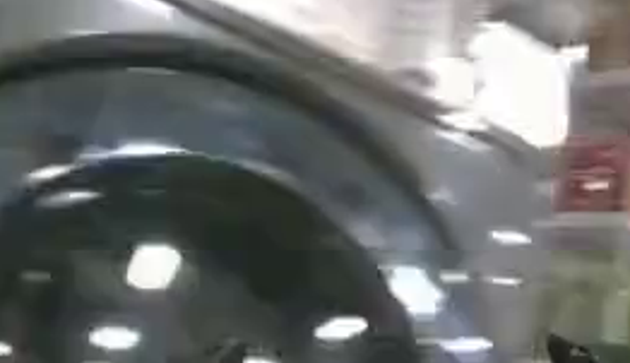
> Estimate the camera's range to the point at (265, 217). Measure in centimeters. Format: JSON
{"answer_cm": 57.8}
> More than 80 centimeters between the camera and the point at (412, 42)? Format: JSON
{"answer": false}
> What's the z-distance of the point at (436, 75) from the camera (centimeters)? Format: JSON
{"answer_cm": 62.9}
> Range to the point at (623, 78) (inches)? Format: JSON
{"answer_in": 65.4}
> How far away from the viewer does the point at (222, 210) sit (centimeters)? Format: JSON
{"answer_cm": 56.8}
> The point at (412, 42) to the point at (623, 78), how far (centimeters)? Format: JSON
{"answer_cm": 120.7}
